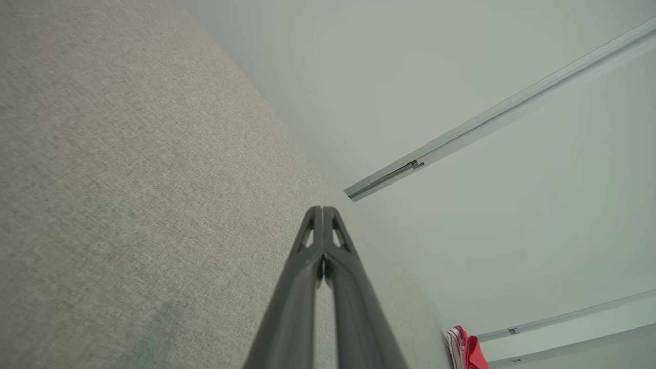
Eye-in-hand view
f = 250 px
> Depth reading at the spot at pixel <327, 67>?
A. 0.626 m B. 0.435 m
A.
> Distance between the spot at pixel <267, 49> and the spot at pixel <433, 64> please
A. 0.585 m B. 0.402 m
B.
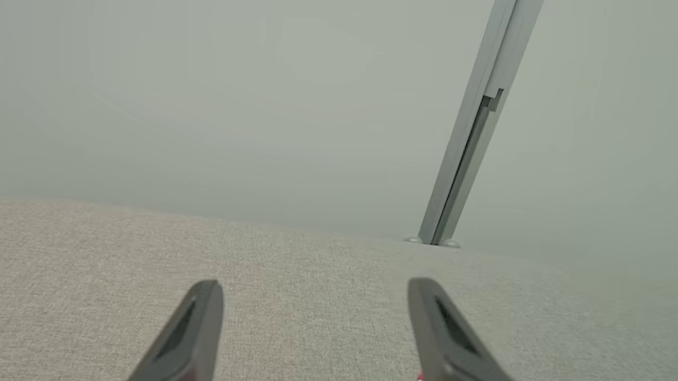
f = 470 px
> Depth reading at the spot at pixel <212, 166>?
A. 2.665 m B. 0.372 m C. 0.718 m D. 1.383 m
C.
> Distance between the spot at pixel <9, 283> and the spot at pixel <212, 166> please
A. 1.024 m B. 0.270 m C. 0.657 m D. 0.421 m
D.
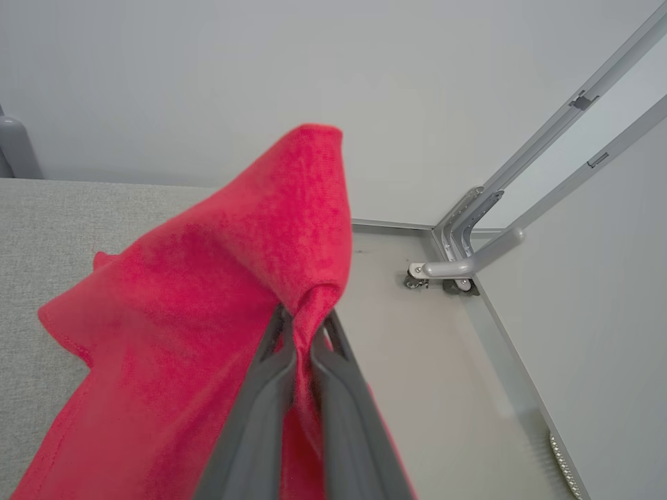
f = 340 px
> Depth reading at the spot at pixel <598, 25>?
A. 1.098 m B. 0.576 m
B.
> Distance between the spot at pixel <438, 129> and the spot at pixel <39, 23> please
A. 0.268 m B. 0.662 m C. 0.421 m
B.
